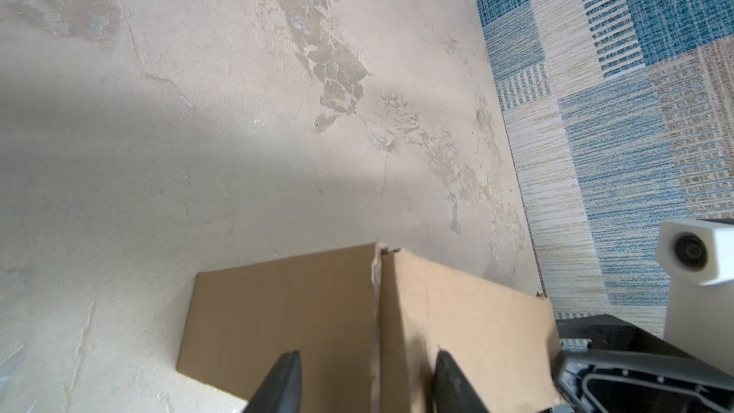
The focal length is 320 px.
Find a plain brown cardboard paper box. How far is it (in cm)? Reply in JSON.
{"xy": [368, 306], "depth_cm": 9.3}
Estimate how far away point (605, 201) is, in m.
0.620
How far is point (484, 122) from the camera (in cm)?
60.8
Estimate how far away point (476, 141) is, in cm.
55.9
